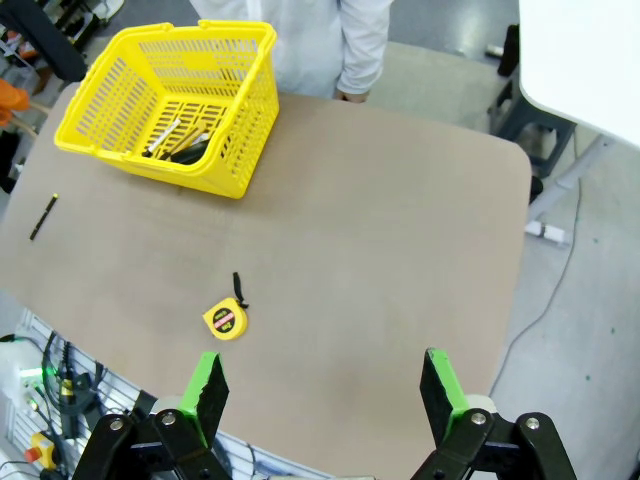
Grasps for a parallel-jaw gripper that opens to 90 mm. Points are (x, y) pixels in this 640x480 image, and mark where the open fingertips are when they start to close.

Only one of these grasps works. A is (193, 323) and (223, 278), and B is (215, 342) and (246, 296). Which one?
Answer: B

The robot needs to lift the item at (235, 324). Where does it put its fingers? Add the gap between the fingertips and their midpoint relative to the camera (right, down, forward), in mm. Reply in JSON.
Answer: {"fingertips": [[228, 346], [235, 292]], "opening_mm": 85, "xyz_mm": [-138, 108, 548]}

